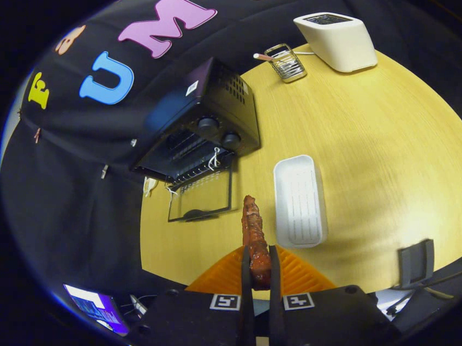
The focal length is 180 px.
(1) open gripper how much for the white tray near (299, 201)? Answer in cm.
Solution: 7.9 centimetres.
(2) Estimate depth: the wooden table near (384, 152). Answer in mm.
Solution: 252 millimetres.
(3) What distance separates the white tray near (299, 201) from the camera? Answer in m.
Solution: 0.286 metres.
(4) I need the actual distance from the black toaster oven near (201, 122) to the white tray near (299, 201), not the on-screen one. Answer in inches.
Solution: 8.9 inches.
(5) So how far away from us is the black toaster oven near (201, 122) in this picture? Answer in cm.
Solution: 28.5 centimetres.
